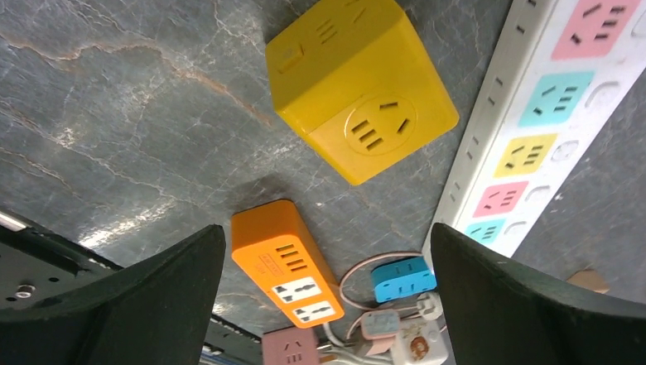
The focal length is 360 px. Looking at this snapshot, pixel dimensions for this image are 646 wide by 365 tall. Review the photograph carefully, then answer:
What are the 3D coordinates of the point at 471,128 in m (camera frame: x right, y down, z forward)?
(0.096, -0.035, 0.229)

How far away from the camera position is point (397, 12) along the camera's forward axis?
0.122 meters

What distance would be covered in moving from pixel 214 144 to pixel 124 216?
8.8 cm

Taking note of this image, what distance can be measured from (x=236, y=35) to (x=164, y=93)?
49 millimetres

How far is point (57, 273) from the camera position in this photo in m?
0.256

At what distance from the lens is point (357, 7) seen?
140 millimetres

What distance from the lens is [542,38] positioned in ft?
0.548

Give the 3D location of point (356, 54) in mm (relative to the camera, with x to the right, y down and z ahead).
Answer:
(12, -44, 124)

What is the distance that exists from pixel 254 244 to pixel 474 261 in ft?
0.533

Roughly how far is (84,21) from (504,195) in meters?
0.264

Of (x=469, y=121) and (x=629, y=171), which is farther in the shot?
(x=629, y=171)

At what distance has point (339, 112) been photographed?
139 mm

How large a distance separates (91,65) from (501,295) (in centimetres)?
19.2

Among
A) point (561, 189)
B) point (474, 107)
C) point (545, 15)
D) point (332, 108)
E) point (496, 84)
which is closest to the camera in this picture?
point (332, 108)

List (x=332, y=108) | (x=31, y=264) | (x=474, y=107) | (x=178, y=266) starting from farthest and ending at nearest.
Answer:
(x=31, y=264) > (x=474, y=107) > (x=332, y=108) > (x=178, y=266)

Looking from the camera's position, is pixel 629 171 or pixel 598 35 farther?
pixel 629 171

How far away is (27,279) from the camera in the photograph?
9.96 inches

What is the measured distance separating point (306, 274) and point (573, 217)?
28.2 cm

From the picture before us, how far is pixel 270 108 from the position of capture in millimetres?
202

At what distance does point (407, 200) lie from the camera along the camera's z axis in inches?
11.24

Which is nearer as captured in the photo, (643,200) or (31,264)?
(31,264)

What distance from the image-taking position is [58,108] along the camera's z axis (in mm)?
180

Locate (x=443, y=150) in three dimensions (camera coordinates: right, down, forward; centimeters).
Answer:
(8.6, -2.3, 25.2)
